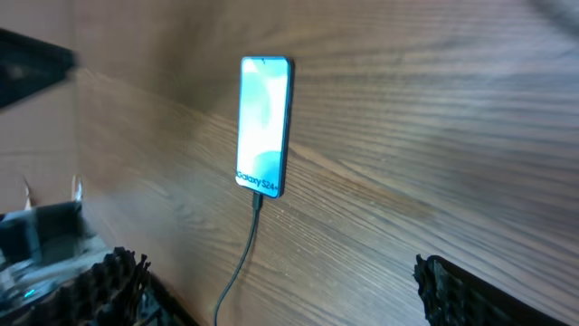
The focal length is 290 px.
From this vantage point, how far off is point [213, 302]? 18.5 inches.
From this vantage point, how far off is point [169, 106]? 18.8 inches.
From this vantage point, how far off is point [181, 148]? 18.6 inches.
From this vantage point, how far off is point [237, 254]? 16.4 inches.
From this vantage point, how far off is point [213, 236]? 17.6 inches.
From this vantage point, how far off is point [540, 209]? 7.9 inches.
